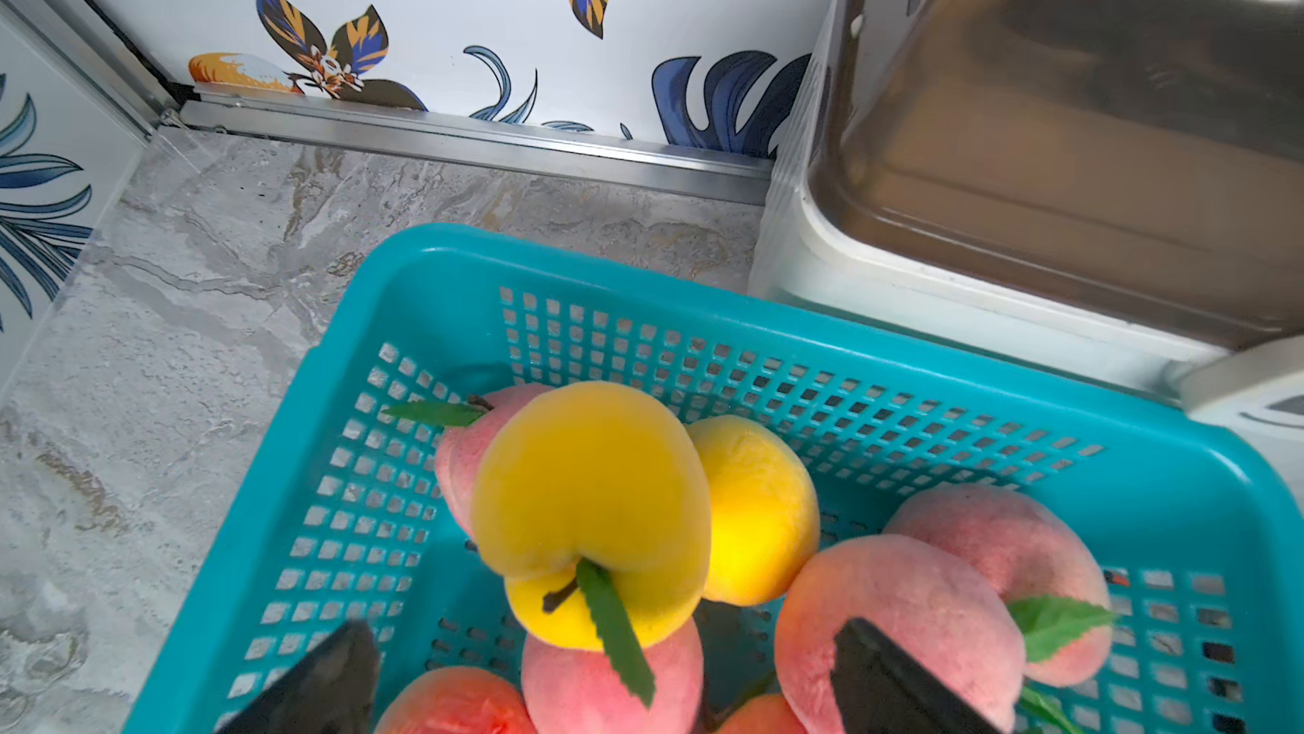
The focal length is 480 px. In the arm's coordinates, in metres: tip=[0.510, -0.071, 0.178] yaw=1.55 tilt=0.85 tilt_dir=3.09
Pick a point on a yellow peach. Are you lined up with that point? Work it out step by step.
Yellow peach: at (590, 513)
Going straight down, the gripper lands at: (603, 634)
Gap right in the picture ≈ -0.004 m
Gap up in the picture ≈ 0.028 m
Picture right, in the arm's axes = (cos(yaw), sin(yaw)) = (cos(1.55), sin(1.55)) = (0.021, 1.000)
Picture up, in the arm's axes = (-sin(yaw), cos(yaw)) = (-1.000, 0.021)
Move = gap right × picture right + gap up × picture up = -0.004 × (0.021, 1.000) + 0.028 × (-1.000, 0.021) = (-0.028, -0.003) m
New position = tip + move = (0.510, -0.071) + (-0.028, -0.003) = (0.482, -0.074) m
Distance to move = √((-0.028)² + (-0.003)²) = 0.028 m
Lined up (within 0.02 m)? 0.028 ≥ 0.02, so no
